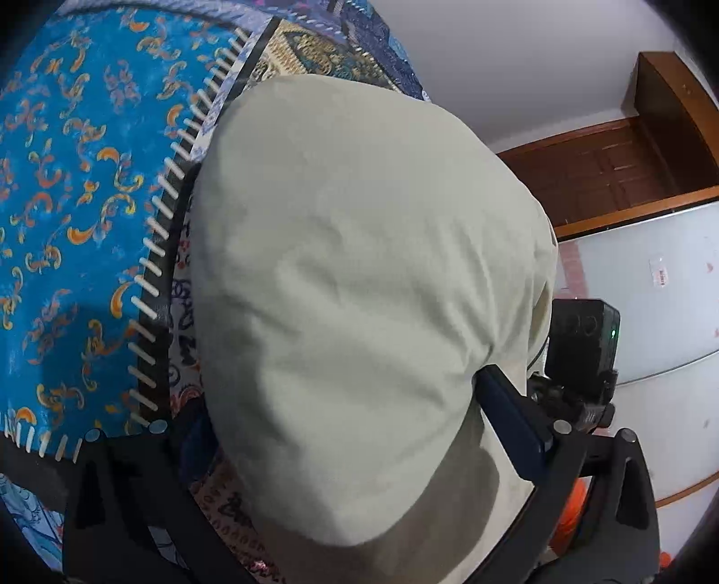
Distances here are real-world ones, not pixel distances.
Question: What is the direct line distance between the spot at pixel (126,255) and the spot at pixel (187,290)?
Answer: 0.03 m

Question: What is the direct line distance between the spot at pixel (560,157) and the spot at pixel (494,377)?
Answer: 2.28 m

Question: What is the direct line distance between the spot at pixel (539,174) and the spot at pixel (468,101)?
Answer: 0.77 m

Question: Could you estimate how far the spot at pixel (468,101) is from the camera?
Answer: 1.42 m

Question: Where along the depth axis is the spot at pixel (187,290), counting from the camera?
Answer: 0.10 m

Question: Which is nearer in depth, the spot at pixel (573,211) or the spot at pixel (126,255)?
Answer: the spot at pixel (126,255)

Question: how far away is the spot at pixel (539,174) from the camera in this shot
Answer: 1.63 m

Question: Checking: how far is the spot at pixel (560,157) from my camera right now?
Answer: 1.50 m

